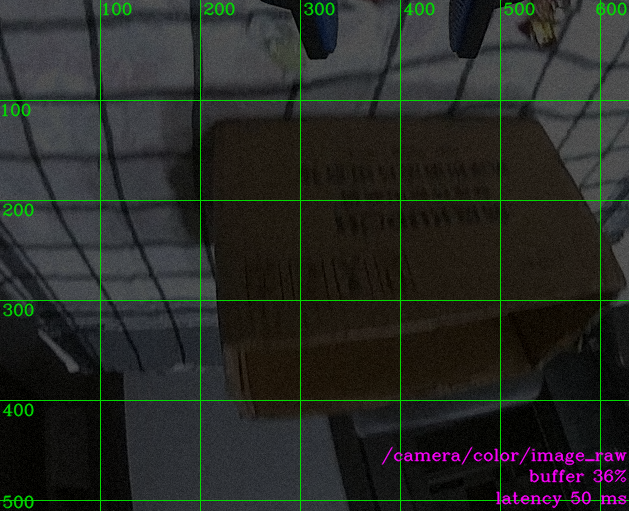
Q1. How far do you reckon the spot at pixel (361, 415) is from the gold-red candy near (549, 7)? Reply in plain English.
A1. About 62.1 centimeters.

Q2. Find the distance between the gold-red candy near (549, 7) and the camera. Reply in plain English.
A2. Close to 23.8 centimeters.

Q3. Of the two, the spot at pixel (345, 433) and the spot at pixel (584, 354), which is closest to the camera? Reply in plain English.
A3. The spot at pixel (345, 433), by the look of it.

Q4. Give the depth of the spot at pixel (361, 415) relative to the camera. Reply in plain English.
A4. The depth is 71.7 centimeters.

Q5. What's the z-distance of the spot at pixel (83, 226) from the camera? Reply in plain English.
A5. 36.7 centimeters.

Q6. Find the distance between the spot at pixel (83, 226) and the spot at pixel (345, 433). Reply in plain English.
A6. Roughly 116.9 centimeters.

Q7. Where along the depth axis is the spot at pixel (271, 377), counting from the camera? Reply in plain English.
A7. 35.3 centimeters.

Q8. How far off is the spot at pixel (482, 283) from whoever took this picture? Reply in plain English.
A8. The spot at pixel (482, 283) sits about 24.1 centimeters away.

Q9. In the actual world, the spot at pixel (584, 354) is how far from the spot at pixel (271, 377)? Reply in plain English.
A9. Close to 175.5 centimeters.

